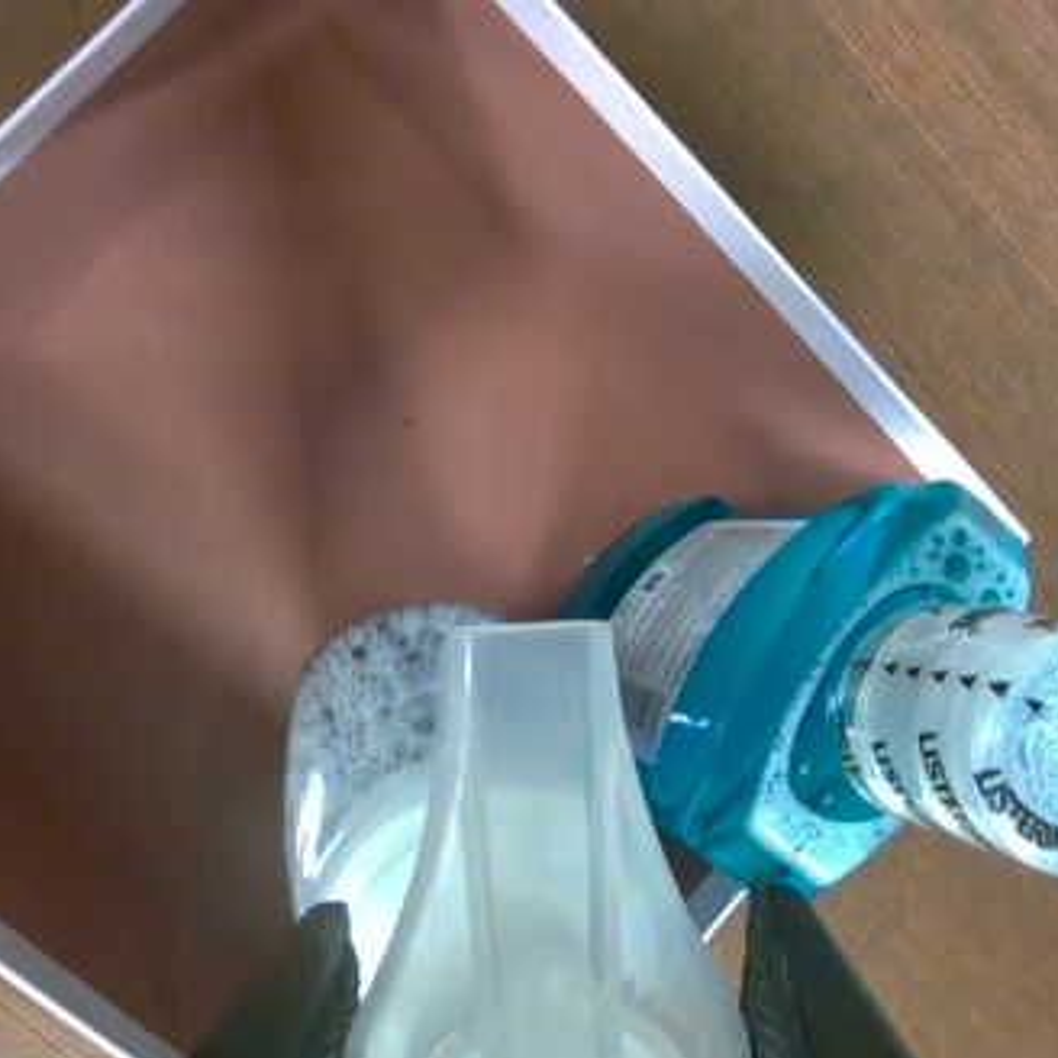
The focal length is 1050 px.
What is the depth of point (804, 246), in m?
0.304
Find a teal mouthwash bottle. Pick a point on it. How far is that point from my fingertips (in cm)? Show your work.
Where the fingertips would meet: at (494, 962), depth: about 9.5 cm
Teal mouthwash bottle: at (853, 695), depth: about 15.1 cm
Ahead = object depth - fingertip depth = 15.1 - 9.5 = 5.6 cm
Right of the fingertips: about 5.2 cm
Down from the fingertips: about -1.8 cm
Distance = sqrt(ahead^2 + right^2 + down^2) = sqrt(5.6^2 + 5.2^2 + (-1.8)^2) = 7.9 cm
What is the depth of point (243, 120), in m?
0.265
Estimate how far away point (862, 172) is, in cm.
30.7
